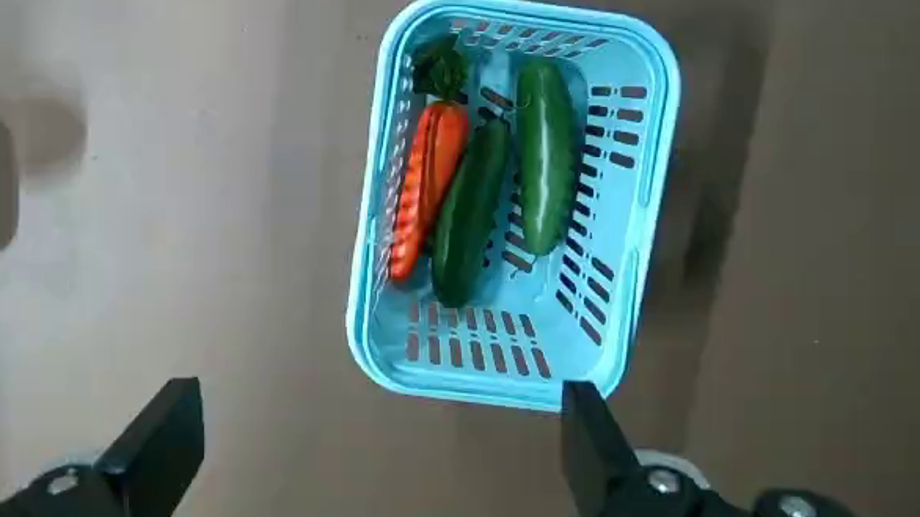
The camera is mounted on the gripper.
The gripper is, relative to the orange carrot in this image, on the left.
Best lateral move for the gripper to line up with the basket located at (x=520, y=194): right.
